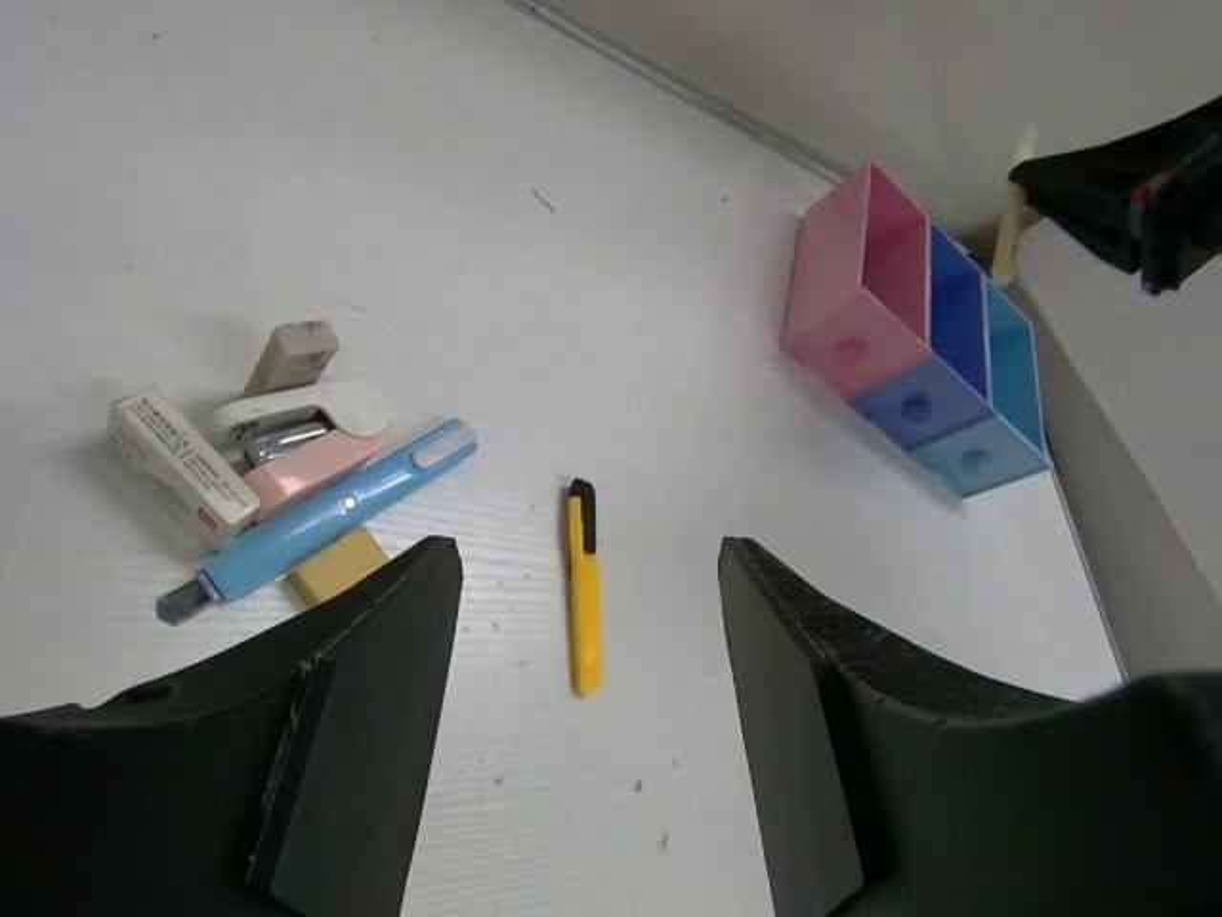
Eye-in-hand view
If the light blue pen-like cutter were shoved to the right across the picture, would it head toward the middle or the edge? Answer: the middle
Does the light blue pen-like cutter come after or before the image centre in a left-to-right scan? Answer: before
